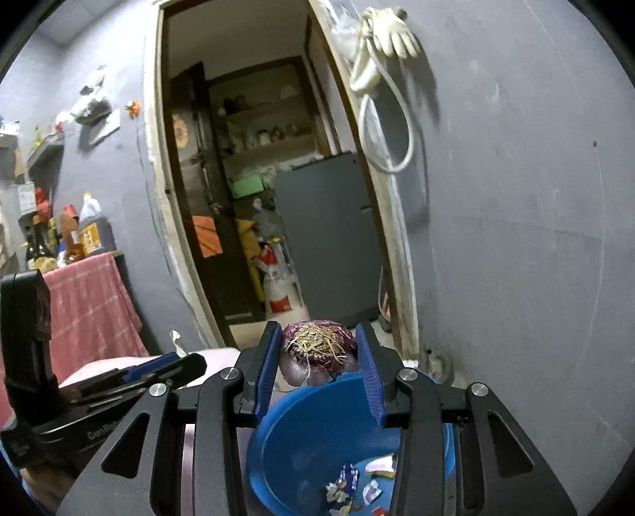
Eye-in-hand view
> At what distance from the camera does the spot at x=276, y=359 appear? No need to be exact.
10 cm, roughly.
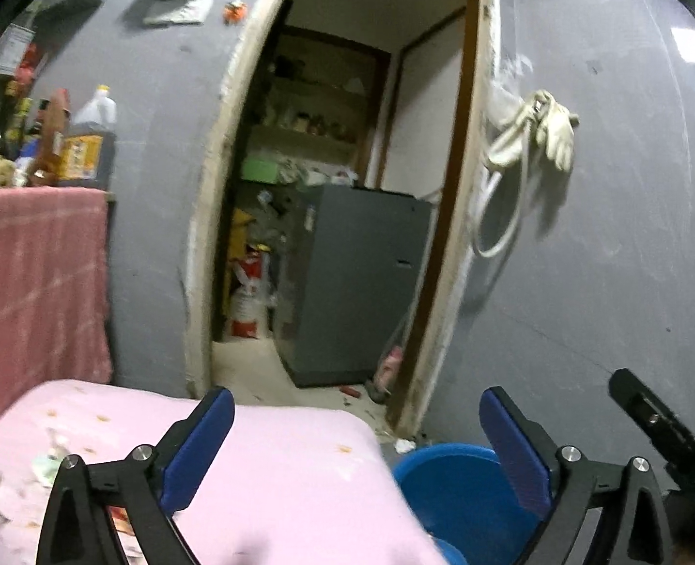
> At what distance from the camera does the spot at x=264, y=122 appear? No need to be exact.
167 cm, roughly.
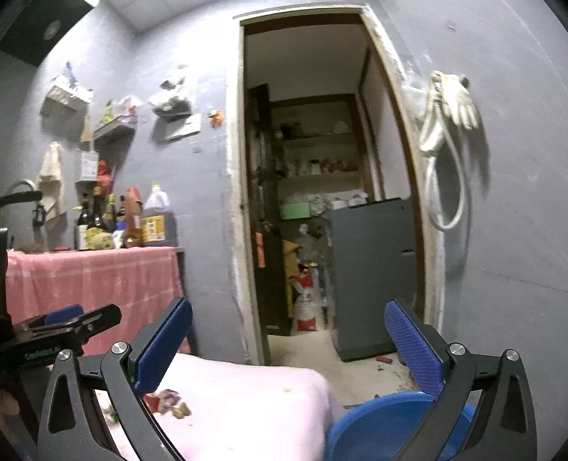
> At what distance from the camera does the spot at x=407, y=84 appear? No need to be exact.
67 cm, roughly.
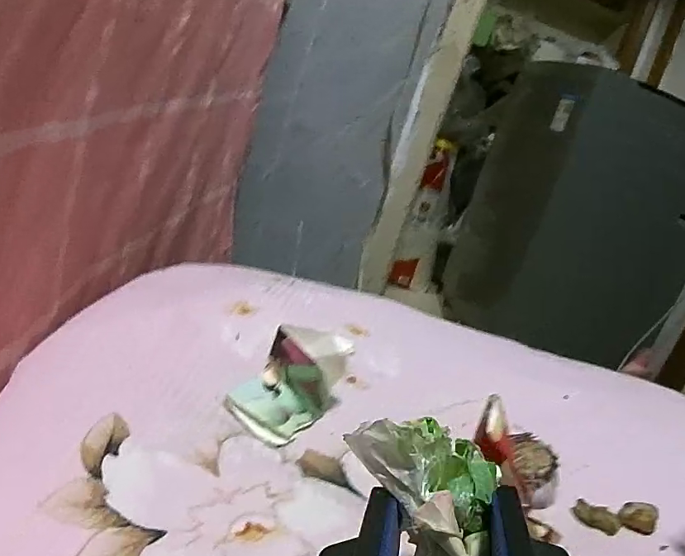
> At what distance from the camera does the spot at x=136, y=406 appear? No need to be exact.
19 cm, roughly.
